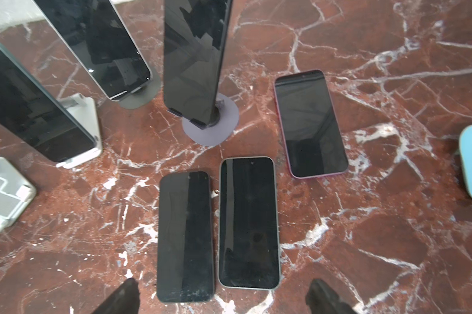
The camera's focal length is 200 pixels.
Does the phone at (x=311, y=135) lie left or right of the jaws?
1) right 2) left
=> 1
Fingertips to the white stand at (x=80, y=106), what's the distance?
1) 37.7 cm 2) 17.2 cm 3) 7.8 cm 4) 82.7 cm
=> 1
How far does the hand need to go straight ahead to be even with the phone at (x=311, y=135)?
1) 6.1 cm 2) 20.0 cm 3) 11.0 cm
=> 2
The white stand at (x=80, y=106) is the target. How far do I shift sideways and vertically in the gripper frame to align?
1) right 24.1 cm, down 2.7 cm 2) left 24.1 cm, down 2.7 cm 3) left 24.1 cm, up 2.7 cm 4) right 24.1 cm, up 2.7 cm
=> 3
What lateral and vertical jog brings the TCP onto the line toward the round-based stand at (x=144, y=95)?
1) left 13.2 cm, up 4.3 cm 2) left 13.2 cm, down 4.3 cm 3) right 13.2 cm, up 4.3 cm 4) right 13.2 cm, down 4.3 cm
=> 1
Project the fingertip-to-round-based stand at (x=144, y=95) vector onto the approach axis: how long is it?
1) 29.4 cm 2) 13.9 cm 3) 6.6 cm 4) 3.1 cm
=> 1
